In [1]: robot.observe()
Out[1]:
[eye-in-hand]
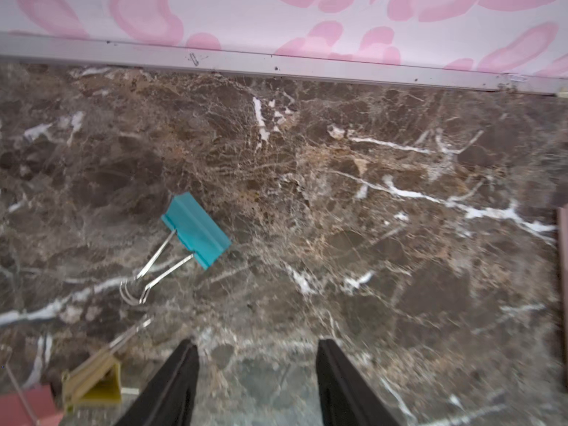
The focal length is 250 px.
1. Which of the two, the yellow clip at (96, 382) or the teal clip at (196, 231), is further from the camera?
I think the teal clip.
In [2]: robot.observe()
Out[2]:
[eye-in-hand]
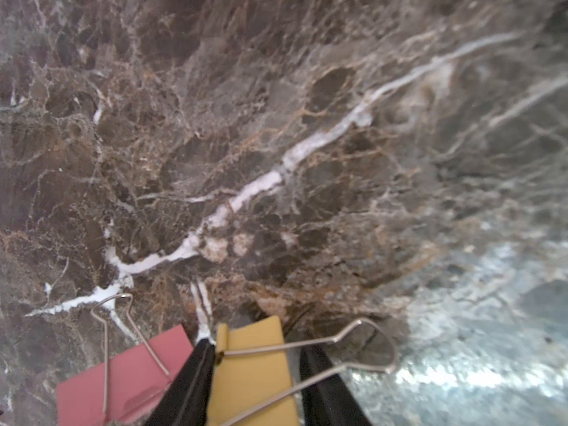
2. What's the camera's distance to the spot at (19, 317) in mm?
Looks like 170 millimeters.
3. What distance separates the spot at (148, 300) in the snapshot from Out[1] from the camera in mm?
172 millimeters, roughly.
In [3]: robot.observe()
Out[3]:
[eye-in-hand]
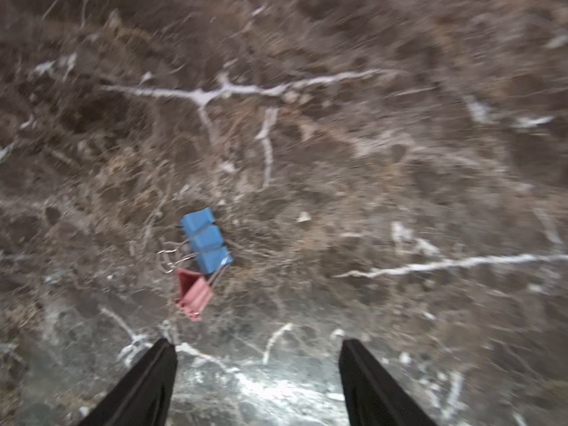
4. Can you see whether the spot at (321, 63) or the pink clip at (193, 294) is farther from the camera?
I think the spot at (321, 63).
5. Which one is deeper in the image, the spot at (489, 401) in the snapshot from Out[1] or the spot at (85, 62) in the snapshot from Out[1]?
the spot at (489, 401) in the snapshot from Out[1]
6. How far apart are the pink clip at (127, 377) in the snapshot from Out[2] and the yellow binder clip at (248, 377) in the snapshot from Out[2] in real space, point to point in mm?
approx 60 millimeters
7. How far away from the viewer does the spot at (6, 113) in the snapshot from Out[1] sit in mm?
It's 169 millimeters away.
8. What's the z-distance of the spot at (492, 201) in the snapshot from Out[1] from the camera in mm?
262 millimeters from the camera.
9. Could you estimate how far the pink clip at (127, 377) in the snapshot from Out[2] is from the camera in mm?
Depth: 97 millimeters.
